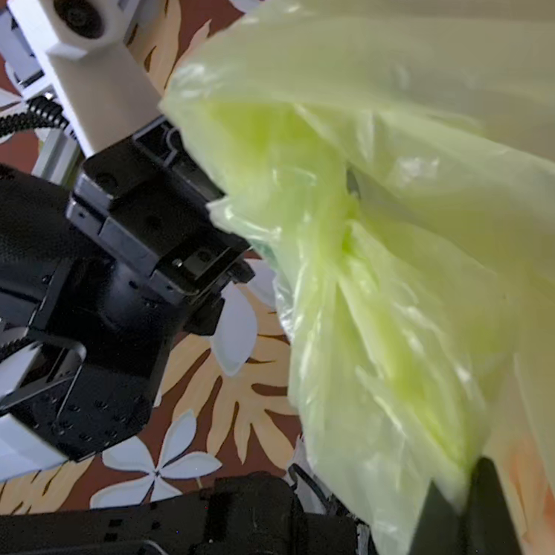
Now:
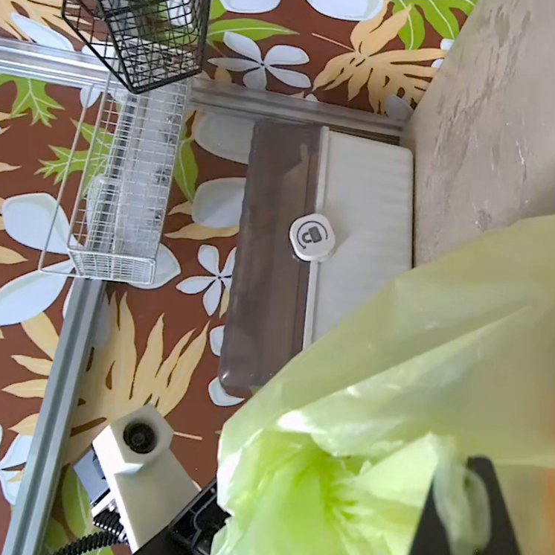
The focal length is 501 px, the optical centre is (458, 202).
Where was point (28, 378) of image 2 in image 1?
hidden
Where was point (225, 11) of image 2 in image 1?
out of view
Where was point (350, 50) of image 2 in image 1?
out of view
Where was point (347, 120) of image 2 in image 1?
out of view
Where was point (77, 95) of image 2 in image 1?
out of view
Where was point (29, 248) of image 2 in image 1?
out of view
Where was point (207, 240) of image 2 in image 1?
out of view
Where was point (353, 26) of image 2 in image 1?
out of view
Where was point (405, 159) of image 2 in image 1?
out of view
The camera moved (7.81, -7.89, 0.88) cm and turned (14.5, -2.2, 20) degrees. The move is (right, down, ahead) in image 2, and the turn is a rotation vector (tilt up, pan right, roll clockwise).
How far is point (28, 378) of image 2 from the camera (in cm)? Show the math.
Match in image 1: hidden, so can't triangulate
Depth by eye ≈ 62.2 cm
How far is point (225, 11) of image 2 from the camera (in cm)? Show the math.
Match in image 1: out of view, so can't triangulate
Depth by eye ≈ 64.6 cm
